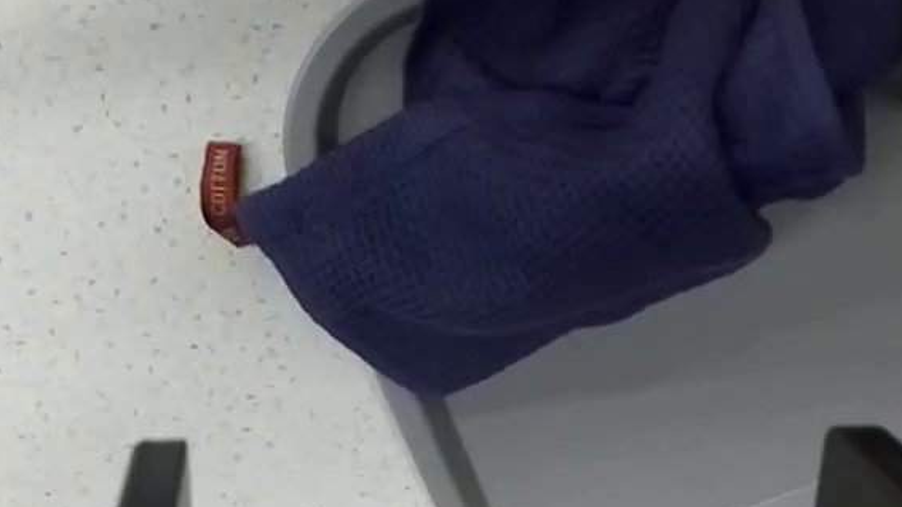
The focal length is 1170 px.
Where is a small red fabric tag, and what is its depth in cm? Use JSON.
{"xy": [221, 192], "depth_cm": 40.5}
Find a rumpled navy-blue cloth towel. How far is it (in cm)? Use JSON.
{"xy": [546, 203], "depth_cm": 34.9}
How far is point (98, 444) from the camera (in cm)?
46.1
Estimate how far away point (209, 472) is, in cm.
47.4
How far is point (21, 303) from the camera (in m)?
0.426
